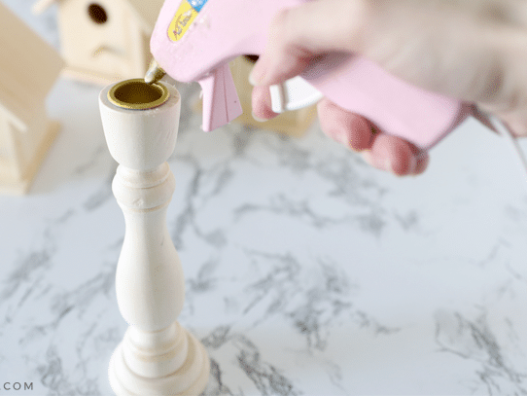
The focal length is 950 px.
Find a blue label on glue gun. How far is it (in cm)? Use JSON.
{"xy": [192, 5], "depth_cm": 38.9}
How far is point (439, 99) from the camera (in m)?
0.366
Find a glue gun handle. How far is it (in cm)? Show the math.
Position in the image: (388, 100)
Edge pixels: (310, 69), (454, 127)
Size in pixels = √((454 − 310)² + (127 − 69)²) = 155 px
True size ≈ 6.1 cm
Distance from the camera = focal length × true size ÷ size in pixels = 950 × 6.1 ÷ 155 = 37.4 cm
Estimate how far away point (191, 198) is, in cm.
57.9
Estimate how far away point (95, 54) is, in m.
0.676
